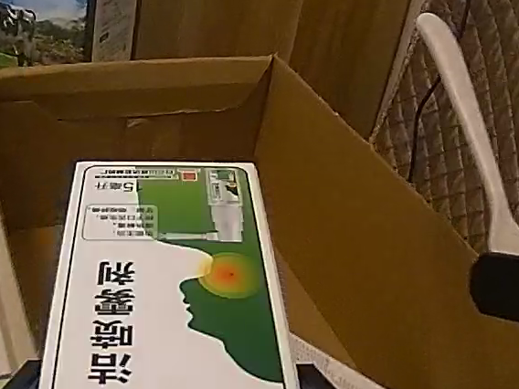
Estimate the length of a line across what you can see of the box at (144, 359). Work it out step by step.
Actual size ≈ 5.4 cm
Edge pixels: (41, 359), (292, 359)
Size in pixels = 292 − 41 = 251 px
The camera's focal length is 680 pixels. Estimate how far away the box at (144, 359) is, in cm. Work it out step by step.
Distance from the camera = focal length × actual size ÷ size in pixels = 680 × 5.4 ÷ 251 = 14.6 cm
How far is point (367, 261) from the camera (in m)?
0.41
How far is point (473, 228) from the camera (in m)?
0.81
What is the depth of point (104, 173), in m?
0.20
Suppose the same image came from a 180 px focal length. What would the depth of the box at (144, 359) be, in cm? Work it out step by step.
Distance from the camera = focal length × actual size ÷ size in pixels = 180 × 5.4 ÷ 251 = 3.9 cm
